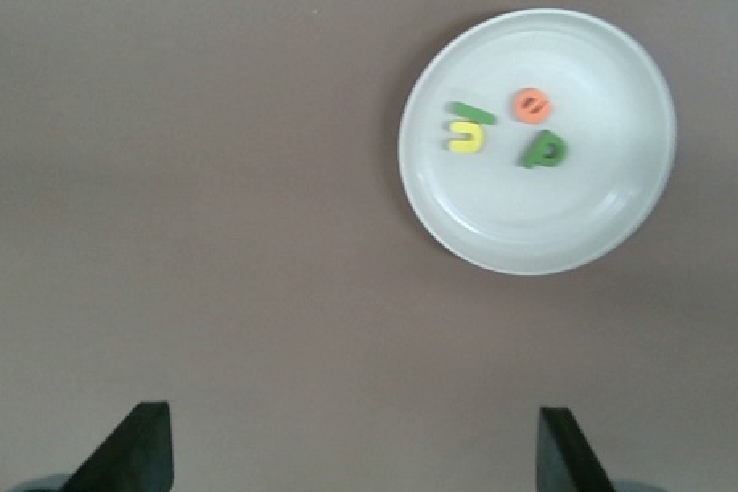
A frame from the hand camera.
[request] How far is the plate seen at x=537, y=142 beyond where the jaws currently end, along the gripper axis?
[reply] 311 millimetres.
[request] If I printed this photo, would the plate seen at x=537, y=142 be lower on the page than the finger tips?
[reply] No.
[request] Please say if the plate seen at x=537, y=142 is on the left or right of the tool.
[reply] Right.
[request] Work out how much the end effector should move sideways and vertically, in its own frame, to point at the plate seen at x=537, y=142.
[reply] Right by 116 millimetres; up by 63 millimetres.
